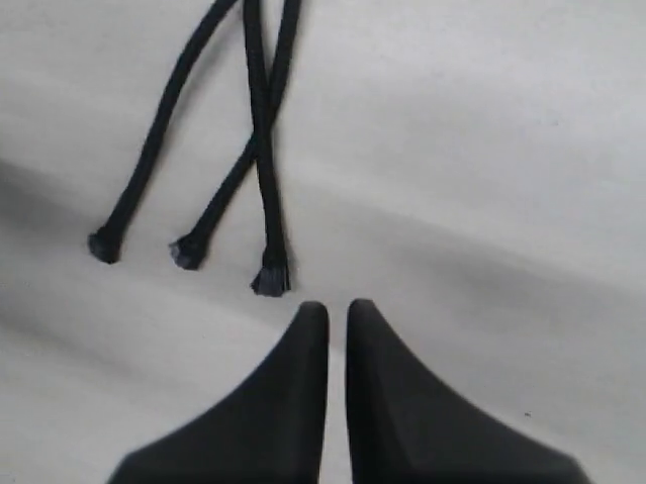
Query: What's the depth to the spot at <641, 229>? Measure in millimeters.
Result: Its depth is about 193 mm.
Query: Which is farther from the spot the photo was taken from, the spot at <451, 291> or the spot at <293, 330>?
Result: I think the spot at <451, 291>.
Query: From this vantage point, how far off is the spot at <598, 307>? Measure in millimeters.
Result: Estimated at 205 mm.
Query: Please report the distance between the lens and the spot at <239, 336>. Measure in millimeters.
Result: It's 244 mm away.
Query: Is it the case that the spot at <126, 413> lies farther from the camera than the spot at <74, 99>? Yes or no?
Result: yes
